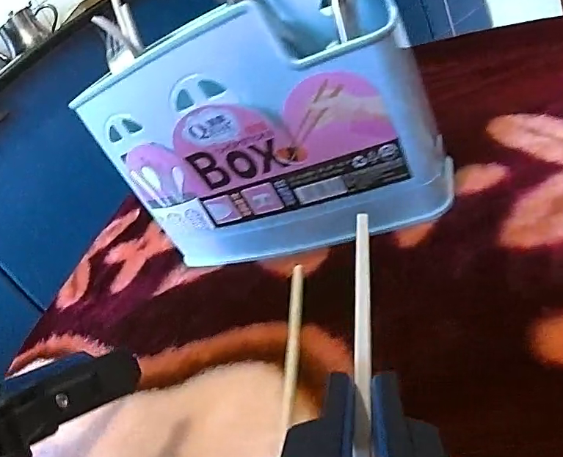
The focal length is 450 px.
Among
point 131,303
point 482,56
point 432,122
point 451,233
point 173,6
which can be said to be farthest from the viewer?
point 173,6

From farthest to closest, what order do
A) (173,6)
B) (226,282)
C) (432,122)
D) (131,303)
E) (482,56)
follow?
(173,6) > (482,56) > (131,303) > (226,282) > (432,122)

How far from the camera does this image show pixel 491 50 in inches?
14.18

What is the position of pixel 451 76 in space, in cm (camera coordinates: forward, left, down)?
(34.9, -14.0, -13.3)

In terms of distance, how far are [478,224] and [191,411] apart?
167 millimetres

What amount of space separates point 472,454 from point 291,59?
0.17 metres

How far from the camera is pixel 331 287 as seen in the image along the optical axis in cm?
21.9

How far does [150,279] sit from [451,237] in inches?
8.70

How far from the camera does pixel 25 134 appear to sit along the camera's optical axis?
643 mm

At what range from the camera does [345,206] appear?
0.785 feet

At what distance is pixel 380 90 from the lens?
7.68 inches

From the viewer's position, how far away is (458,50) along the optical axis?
38.8 cm

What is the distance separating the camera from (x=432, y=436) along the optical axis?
3.32 inches

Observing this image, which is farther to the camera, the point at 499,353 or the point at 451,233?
the point at 451,233

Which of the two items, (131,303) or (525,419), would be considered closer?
(525,419)

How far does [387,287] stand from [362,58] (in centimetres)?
10.5

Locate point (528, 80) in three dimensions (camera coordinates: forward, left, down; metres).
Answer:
(0.293, -0.182, -0.119)

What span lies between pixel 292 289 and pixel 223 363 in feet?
0.17

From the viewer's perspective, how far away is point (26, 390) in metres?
0.13

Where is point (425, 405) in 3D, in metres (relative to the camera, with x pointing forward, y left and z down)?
(0.144, -0.050, 0.062)

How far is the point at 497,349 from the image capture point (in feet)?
0.48

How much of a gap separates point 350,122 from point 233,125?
0.183 ft
